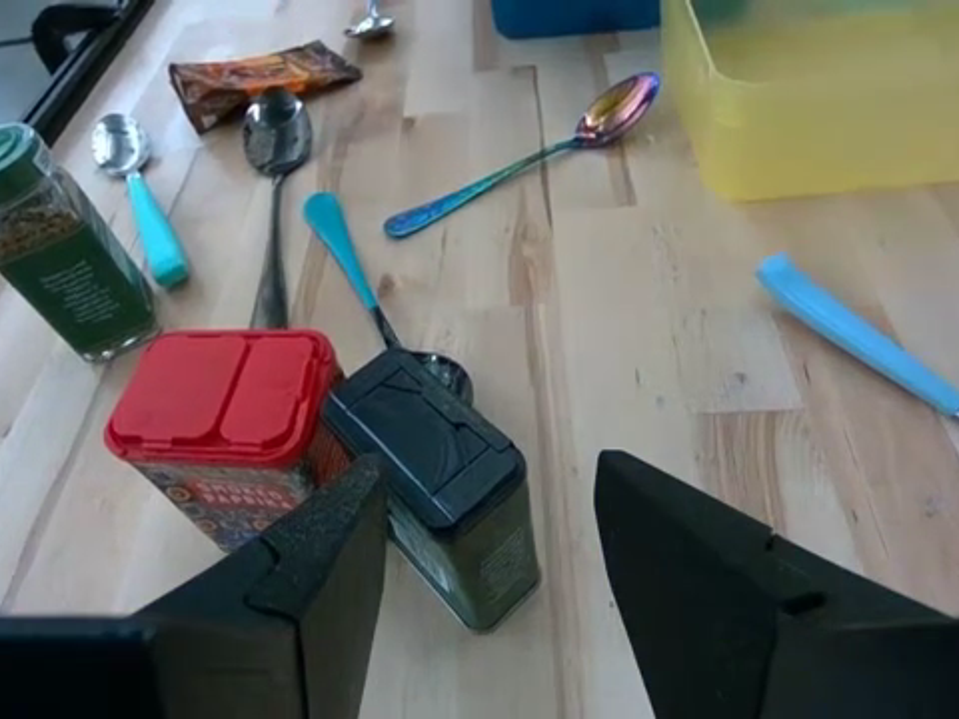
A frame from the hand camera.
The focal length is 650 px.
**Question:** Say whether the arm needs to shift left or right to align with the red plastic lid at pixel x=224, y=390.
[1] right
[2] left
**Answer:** 2

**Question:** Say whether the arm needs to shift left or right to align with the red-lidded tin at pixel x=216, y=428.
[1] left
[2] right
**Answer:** 1

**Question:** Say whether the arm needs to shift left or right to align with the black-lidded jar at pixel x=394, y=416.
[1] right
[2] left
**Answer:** 2

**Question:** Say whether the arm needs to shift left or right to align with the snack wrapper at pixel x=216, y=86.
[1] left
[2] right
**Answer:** 1

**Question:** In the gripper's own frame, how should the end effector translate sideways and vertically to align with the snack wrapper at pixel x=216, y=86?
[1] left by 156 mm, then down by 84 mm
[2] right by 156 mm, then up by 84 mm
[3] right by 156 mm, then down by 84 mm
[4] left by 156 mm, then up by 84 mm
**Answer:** 4

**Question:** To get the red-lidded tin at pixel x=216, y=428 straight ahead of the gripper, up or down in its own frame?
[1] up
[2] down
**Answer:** 2

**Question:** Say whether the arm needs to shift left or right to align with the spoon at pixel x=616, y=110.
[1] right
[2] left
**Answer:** 1

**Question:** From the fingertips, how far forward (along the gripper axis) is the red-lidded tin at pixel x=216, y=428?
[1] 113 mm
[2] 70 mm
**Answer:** 2

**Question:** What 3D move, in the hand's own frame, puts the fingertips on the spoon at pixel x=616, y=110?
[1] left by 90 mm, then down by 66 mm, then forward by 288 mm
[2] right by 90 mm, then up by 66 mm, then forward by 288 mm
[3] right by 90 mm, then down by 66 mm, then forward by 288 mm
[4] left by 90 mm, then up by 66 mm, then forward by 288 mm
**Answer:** 2

